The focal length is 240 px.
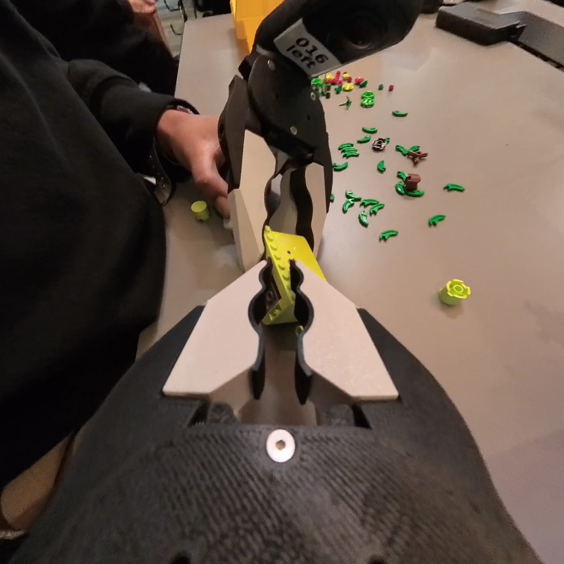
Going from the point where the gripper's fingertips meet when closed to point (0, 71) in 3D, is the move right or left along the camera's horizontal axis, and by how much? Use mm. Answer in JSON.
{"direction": "left", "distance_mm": 174}

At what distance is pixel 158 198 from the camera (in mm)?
261

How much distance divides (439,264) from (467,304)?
0.039m

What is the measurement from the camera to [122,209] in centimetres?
19.1

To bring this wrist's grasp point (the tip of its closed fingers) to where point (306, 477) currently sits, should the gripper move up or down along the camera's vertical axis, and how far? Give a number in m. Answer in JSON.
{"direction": "down", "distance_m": 0.052}

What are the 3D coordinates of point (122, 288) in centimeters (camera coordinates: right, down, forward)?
(-11.7, 0.5, 17.4)

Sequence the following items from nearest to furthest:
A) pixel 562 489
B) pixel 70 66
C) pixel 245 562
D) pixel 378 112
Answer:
pixel 245 562
pixel 562 489
pixel 70 66
pixel 378 112

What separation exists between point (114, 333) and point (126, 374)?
0.121m

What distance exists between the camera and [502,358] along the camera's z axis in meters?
0.164

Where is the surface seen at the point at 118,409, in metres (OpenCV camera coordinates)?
(-0.041, 0.032, 0.060)

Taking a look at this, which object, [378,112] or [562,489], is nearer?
[562,489]

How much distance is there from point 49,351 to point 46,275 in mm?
46

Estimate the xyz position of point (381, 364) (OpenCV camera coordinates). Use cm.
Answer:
(3.0, 2.5, 7.2)

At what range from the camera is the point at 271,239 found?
0.163 meters

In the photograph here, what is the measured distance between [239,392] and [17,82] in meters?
0.242

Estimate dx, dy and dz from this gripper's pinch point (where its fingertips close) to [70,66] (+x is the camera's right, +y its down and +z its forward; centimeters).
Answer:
(-20.7, -19.6, 7.9)

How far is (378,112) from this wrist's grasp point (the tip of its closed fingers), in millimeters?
311

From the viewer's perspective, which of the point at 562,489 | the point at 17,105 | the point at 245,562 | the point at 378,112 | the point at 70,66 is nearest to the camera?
the point at 245,562

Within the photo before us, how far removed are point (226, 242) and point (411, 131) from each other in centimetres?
27.7

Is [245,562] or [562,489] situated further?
[562,489]

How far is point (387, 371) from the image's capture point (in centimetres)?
6.9

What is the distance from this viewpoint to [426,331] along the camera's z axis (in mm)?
177

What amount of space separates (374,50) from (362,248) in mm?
134

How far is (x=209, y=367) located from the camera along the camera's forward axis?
7.0 centimetres

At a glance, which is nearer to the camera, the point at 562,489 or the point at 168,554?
the point at 168,554

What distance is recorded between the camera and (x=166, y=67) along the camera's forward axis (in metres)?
0.797

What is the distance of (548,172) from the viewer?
0.249 m
